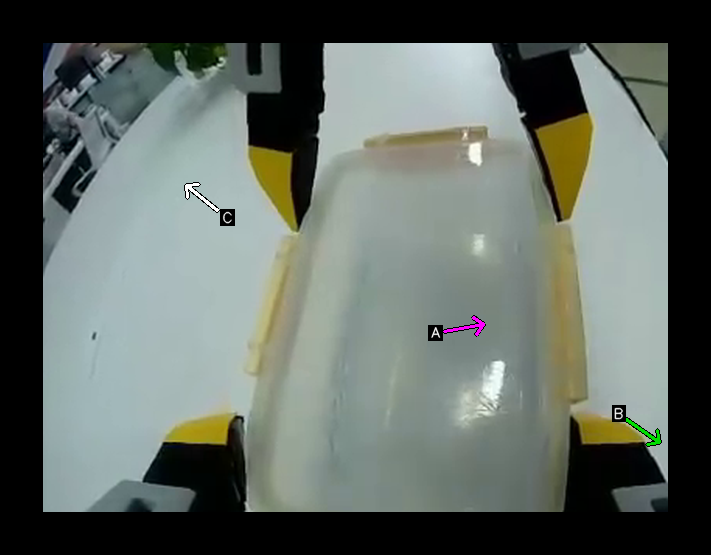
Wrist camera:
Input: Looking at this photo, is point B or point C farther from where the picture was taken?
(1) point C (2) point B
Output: 1
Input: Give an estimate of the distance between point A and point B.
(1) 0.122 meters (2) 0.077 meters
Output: 1
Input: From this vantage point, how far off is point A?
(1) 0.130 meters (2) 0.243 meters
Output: 1
